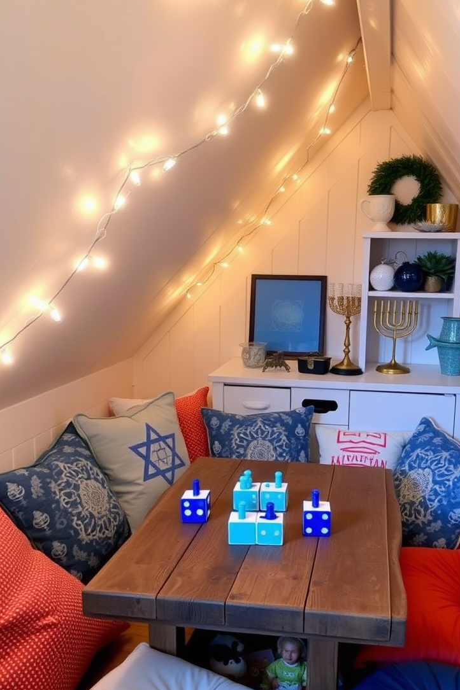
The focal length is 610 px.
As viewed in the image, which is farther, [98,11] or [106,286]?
[106,286]

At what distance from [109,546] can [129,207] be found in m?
1.17

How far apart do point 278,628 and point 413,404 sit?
1.50 m

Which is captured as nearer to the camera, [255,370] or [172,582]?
[172,582]

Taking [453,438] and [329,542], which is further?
[453,438]

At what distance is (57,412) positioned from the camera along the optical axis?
98.7 inches

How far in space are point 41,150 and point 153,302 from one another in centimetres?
155

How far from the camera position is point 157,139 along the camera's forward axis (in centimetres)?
158

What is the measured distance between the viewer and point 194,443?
270 cm

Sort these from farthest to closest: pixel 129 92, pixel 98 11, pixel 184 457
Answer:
1. pixel 184 457
2. pixel 129 92
3. pixel 98 11

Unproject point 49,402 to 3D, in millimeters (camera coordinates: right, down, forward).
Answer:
(-708, 228, 2438)

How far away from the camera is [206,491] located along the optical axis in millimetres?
1729

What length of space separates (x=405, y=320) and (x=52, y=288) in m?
1.81

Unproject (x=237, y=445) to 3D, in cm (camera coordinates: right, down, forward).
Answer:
(3, 42, 253)

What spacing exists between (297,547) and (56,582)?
0.72 m

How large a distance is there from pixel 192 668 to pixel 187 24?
151 centimetres

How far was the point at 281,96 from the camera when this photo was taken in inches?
83.8

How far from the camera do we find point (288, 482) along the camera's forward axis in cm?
193

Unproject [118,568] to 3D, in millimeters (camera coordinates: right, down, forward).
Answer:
(-260, 525, 1430)

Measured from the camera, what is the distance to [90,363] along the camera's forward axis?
2.68 metres

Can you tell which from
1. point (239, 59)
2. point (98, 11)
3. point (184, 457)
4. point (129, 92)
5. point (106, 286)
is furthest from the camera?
point (184, 457)

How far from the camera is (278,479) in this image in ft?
5.53

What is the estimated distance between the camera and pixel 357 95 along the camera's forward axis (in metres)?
2.87
